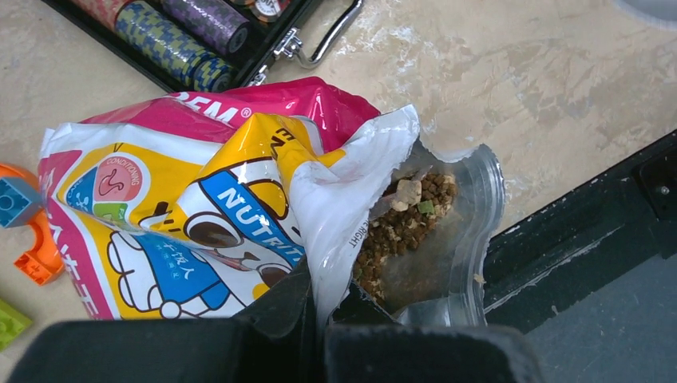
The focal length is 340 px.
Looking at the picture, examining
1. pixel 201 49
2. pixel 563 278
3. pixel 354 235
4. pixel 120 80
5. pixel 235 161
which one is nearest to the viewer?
pixel 354 235

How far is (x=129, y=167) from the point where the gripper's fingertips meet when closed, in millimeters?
94

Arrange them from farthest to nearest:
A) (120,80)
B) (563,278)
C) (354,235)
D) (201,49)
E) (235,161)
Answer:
(563,278)
(120,80)
(201,49)
(235,161)
(354,235)

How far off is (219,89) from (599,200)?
1.399 ft

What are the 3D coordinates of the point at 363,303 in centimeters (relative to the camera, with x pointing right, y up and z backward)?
(0.5, -2.7, -8.5)

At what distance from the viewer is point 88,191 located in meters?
0.151

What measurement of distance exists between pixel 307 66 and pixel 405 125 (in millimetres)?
234

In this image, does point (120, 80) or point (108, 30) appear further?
point (120, 80)

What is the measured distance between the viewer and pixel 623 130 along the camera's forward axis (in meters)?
0.392

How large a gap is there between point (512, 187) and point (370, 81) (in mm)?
195

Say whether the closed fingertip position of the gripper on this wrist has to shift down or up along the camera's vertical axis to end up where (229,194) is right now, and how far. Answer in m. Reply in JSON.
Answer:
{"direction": "up", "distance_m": 0.024}

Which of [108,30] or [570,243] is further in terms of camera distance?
[570,243]

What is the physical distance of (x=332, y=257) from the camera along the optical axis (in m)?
0.093

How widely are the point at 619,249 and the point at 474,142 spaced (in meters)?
0.211

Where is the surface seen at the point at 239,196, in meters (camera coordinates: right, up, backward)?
(-0.039, -0.001, -0.129)

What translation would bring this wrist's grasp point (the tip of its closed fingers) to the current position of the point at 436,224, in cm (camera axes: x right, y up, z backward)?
(8.0, 0.1, -12.0)

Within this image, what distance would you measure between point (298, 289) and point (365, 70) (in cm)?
30.7

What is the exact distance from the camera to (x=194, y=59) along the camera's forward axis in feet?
0.965

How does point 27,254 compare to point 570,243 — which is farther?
point 570,243

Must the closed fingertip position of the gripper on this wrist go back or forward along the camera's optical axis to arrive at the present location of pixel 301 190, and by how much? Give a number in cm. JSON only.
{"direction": "back", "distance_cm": 4.0}

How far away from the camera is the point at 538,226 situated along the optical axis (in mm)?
380

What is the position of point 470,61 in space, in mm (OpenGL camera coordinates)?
(137, 145, -370)

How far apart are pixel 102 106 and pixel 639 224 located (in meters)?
0.590

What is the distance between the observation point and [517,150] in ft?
1.242

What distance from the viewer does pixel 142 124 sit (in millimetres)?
161

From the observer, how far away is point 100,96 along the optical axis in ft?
1.077

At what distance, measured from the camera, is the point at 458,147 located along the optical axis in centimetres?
37.1
